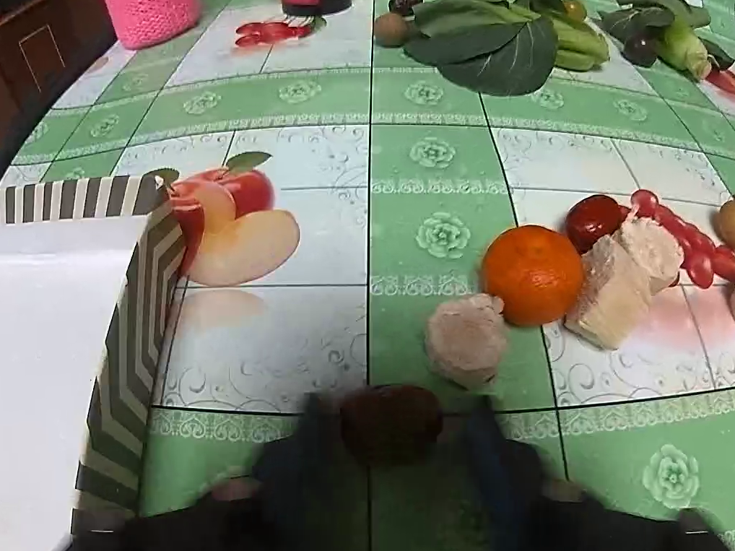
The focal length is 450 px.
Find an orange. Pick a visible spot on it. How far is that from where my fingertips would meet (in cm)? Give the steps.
Where the fingertips would meet: pixel (396, 418), depth: about 13.1 cm
Orange: pixel (532, 269), depth: about 13.0 cm
Forward = object depth - fingertip depth = 13.0 - 13.1 = -0.1 cm
Right of the fingertips: about 4.1 cm
Down from the fingertips: about -4.5 cm
Distance = sqrt(forward^2 + right^2 + down^2) = sqrt((-0.1)^2 + 4.1^2 + (-4.5)^2) = 6.1 cm
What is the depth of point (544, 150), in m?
0.198
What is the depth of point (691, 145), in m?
0.213
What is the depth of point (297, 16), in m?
0.292
